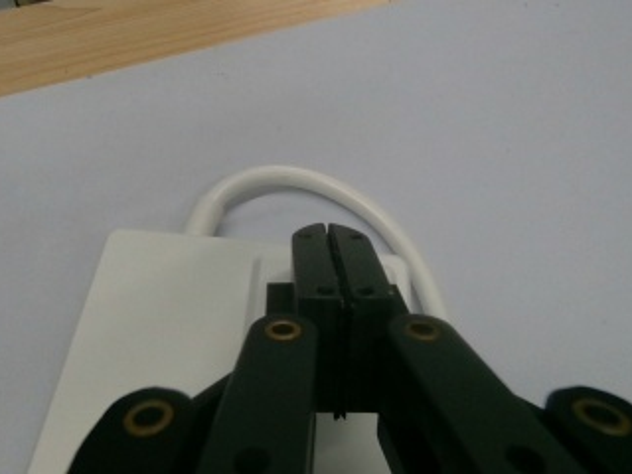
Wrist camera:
What's the z-distance of pixel (443, 133) from the camera? Answer in inches. Tell me briefly. Answer: Somewhere near 7.2 inches.
please estimate depth for pixel (364, 145)
Answer in inches. Tell me briefly. Answer: 6.9 inches, roughly.
I need to know: is pixel (344, 316) over 6 inches from the camera? Write 1 for yes and 0 for no. Answer: 0
Not the pixel distance, the real one: how far is pixel (109, 174) from pixel (336, 58)? Answer in inches. Tell me briefly. Answer: Close to 4.5 inches.
Less than 10 inches from the camera: is that where pixel (0, 216) is? Write 1 for yes and 0 for no. Answer: 1
depth of pixel (109, 174)
Answer in inches. Tell me briefly. Answer: Depth: 6.1 inches.
